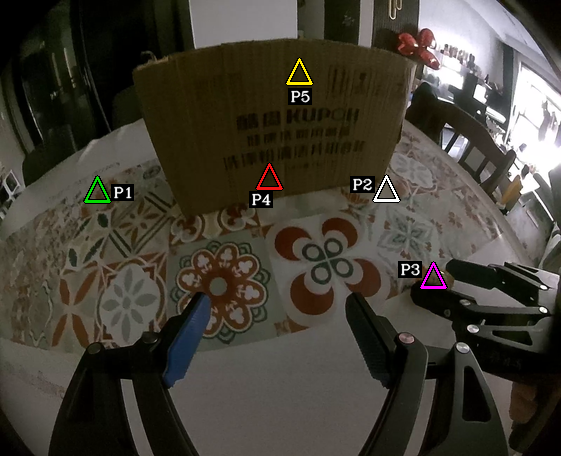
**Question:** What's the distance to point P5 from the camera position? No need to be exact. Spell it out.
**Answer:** Eleven centimetres.

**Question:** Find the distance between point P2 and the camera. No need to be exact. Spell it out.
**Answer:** Twenty-three centimetres.

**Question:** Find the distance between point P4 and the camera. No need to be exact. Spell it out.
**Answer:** Nineteen centimetres.

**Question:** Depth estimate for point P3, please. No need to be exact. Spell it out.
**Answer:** Fourteen centimetres.

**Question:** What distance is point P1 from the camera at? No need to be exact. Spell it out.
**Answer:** Twenty-six centimetres.

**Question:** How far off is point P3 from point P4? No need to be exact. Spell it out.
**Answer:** Seventeen centimetres.

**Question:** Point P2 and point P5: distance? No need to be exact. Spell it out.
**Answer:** Seventeen centimetres.

